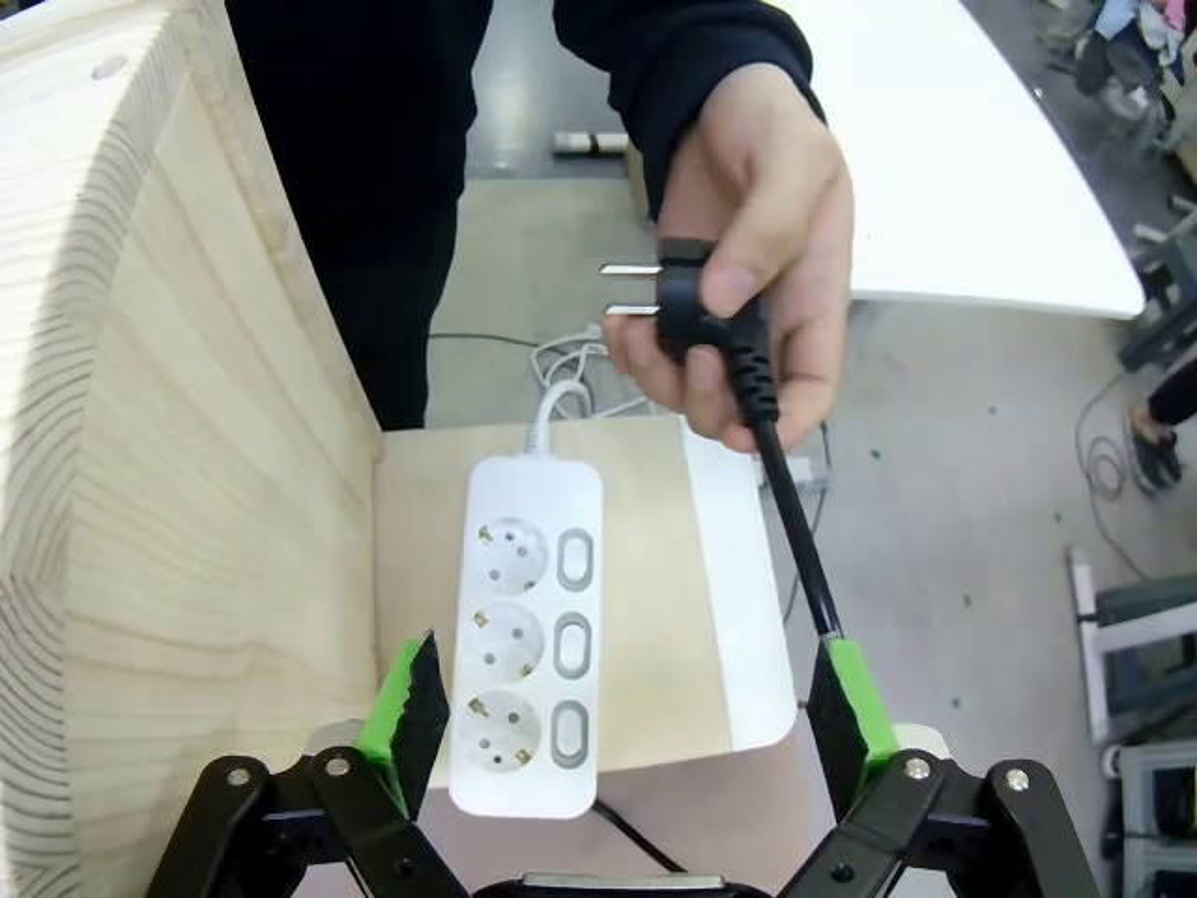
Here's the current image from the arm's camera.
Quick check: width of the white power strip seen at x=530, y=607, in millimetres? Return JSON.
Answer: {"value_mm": 66}
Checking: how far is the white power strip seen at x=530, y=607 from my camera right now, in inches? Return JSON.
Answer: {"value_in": 12.3}
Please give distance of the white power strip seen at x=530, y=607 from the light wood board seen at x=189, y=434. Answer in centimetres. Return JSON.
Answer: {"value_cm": 20.5}
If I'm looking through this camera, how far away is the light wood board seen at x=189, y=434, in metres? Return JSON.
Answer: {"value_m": 0.129}
